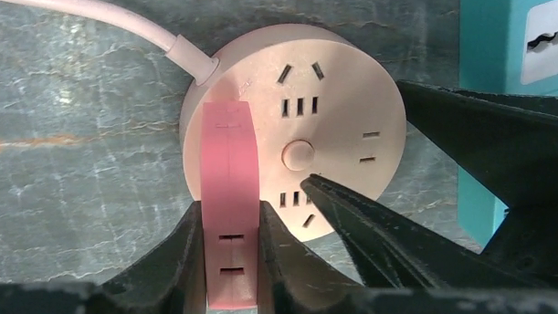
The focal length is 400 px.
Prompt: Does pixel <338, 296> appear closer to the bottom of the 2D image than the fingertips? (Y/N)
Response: Y

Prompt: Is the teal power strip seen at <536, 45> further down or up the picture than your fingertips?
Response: Up

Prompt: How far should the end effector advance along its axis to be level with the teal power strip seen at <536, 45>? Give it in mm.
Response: 62 mm

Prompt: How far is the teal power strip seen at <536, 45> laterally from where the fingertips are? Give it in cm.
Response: Right 12.9 cm

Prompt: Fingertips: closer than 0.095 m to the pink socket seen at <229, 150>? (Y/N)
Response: Y

